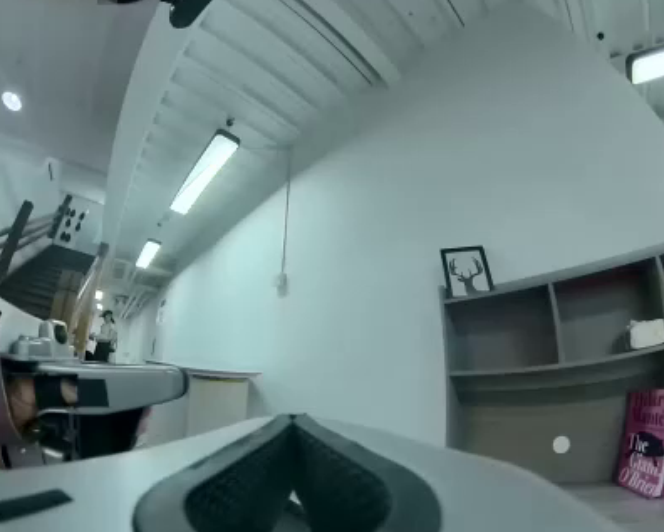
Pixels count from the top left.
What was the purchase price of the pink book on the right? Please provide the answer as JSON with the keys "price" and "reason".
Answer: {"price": null, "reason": "The price of the book cannot be determined from the photo."}
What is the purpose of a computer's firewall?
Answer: A firewall monitors and filters network traffic in order to block unauthorised access.
I need to know: is pixel <275, 74> over 10 feet from the camera?
Answer: No.
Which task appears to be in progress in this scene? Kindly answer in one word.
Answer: Unclear
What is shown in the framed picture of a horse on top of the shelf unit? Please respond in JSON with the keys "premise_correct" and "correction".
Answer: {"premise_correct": false, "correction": "The framed picture shows an antlered deer, not a horse."}
